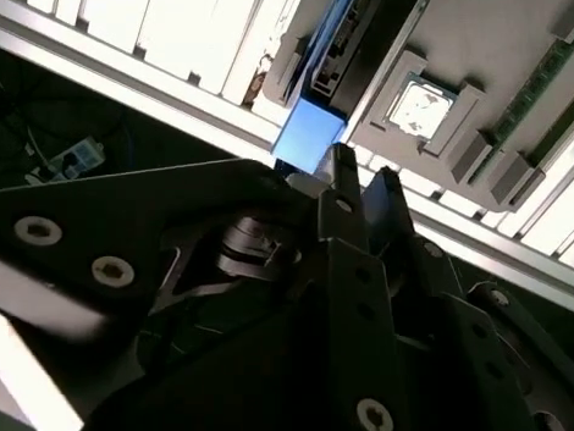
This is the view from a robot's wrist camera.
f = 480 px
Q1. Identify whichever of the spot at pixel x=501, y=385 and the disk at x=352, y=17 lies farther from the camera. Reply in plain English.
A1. My answer is the disk at x=352, y=17.

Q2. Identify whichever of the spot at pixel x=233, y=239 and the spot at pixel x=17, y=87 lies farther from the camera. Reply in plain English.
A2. My answer is the spot at pixel x=17, y=87.

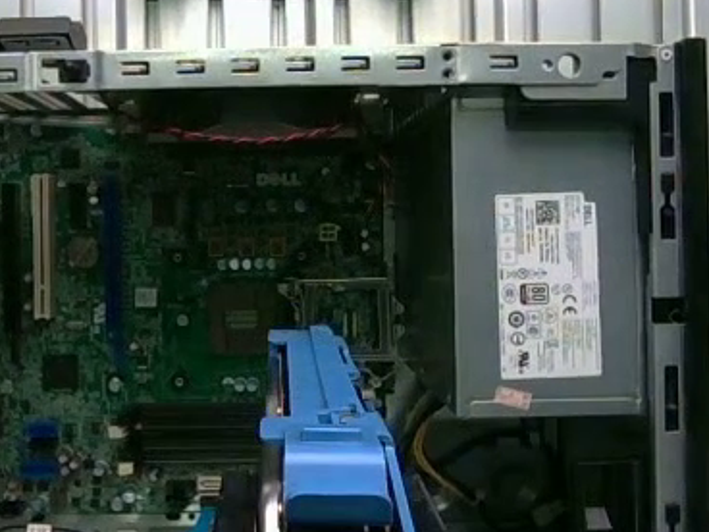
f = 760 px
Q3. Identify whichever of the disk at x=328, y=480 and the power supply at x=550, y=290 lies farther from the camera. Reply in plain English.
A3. My answer is the power supply.

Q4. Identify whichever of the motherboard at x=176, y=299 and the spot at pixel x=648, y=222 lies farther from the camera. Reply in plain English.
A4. My answer is the motherboard at x=176, y=299.

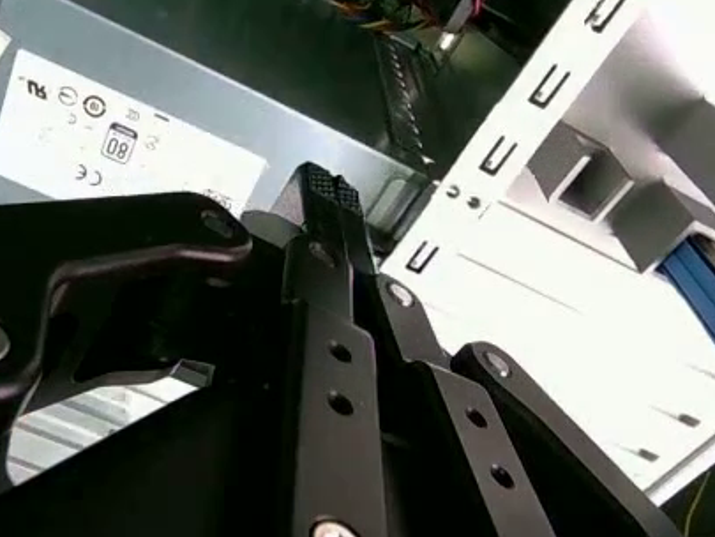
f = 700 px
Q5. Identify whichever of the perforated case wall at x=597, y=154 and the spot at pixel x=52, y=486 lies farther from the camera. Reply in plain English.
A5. My answer is the perforated case wall at x=597, y=154.

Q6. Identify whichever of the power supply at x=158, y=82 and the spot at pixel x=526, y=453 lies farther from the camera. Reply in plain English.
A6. My answer is the power supply at x=158, y=82.

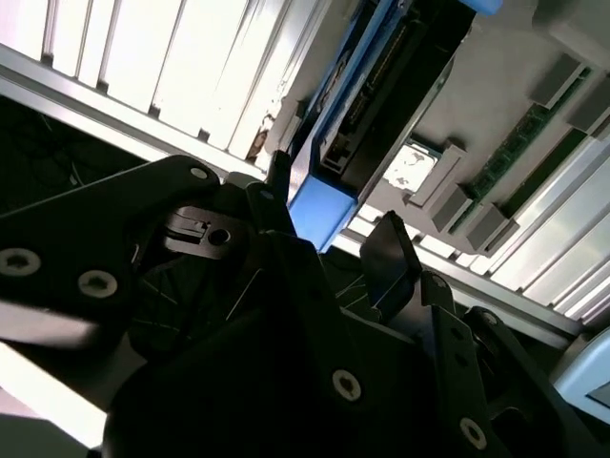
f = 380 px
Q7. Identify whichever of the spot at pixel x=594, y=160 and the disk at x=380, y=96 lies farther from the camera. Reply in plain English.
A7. My answer is the spot at pixel x=594, y=160.

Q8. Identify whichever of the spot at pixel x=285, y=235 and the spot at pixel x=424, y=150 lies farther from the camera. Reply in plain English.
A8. My answer is the spot at pixel x=424, y=150.

